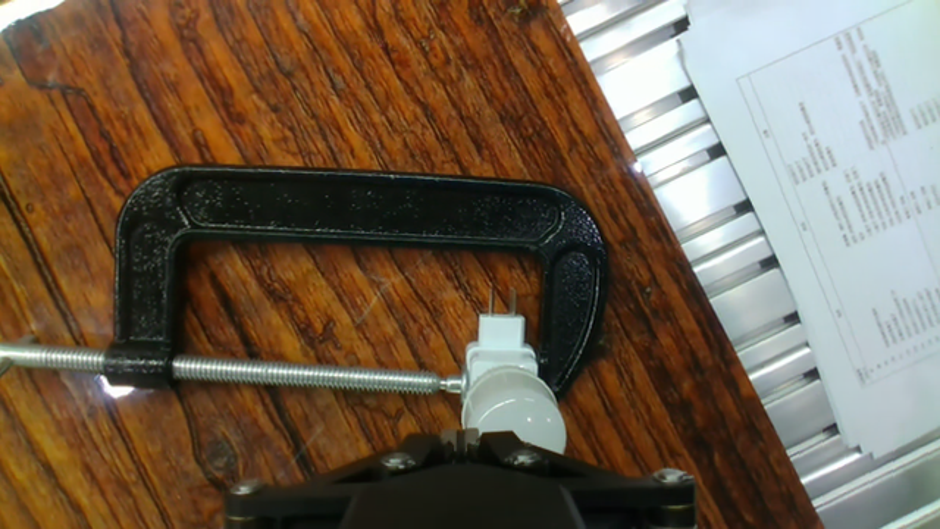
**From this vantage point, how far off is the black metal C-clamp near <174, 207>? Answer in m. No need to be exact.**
0.40

